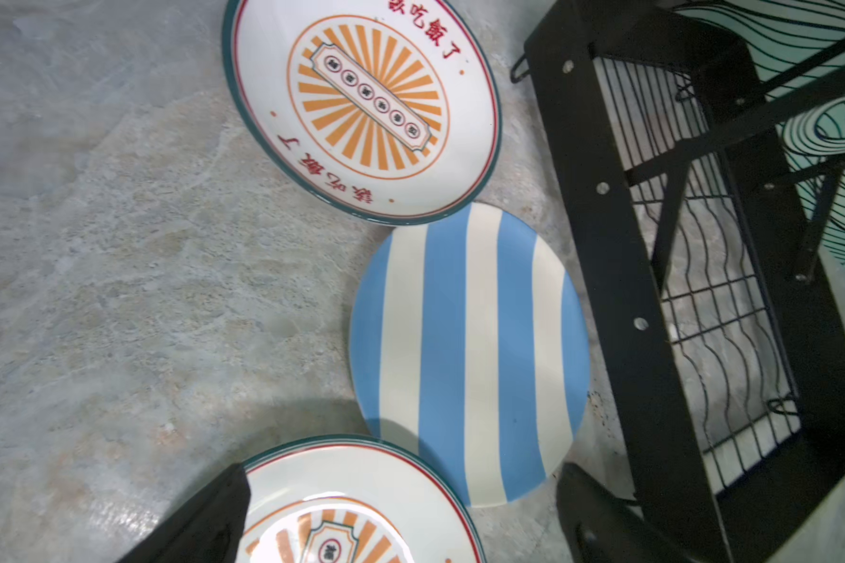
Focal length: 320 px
how far is the striped plate located at (471, 353) off the gripper centerline, left or right?
right by 5.2 centimetres
What side-to-side motion aligns the claw with the black dish rack located at (734, 377)?
right by 33.7 centimetres
how far is the striped plate located at (471, 353) in front of gripper along the direction its pointing
about 13.0 centimetres
